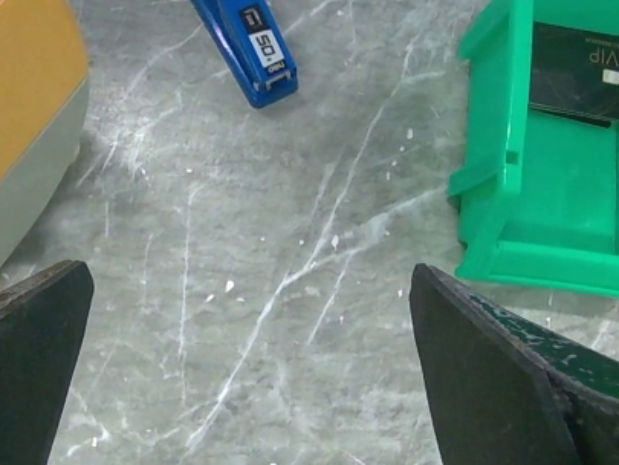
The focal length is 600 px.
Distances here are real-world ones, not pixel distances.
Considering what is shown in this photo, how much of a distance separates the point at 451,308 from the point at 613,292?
257 millimetres

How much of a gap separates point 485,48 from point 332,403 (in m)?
0.224

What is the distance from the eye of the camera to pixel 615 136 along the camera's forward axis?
395mm

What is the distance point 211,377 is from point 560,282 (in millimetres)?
201

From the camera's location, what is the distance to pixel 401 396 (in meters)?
0.353

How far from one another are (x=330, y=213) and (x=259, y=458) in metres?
0.145

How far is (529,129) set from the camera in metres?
0.386

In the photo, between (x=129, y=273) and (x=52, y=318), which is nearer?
(x=52, y=318)

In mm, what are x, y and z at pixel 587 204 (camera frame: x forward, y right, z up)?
(385, 174, 18)

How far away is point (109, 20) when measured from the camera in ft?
1.170

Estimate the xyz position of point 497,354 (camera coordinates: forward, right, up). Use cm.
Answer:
(10.8, 3.3, -2.1)

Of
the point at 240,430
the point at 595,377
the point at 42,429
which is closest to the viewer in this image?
the point at 595,377

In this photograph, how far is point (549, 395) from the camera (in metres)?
0.090

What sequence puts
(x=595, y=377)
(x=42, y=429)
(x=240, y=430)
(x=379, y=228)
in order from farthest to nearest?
(x=379, y=228) > (x=240, y=430) > (x=42, y=429) > (x=595, y=377)

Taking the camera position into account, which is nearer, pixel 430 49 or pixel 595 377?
pixel 595 377

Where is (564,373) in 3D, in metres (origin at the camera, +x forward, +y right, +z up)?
(0.090, 0.037, -0.021)

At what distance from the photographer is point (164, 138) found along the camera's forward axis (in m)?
0.352

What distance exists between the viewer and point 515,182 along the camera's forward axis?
0.970 feet

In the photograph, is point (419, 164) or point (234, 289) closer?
point (234, 289)

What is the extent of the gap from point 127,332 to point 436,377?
236 millimetres

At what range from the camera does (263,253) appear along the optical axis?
1.156ft

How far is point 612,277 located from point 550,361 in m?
0.275

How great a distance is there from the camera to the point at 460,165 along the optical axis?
1.237ft
